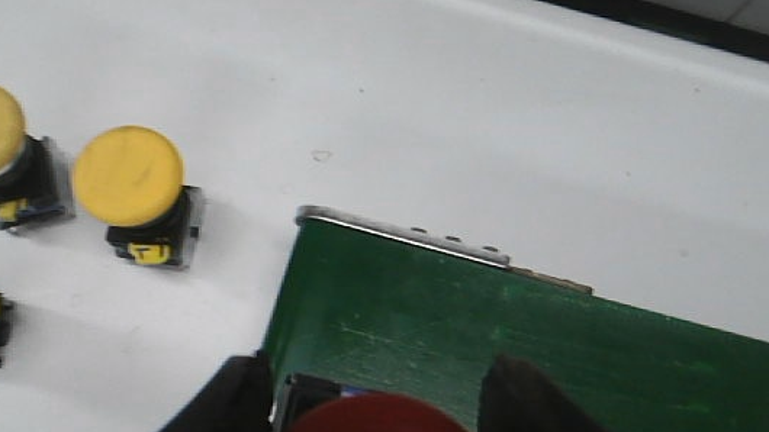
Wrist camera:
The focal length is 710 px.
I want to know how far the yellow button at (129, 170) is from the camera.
That's 25.6 cm.
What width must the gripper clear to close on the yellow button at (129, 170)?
Just about 3.7 cm.
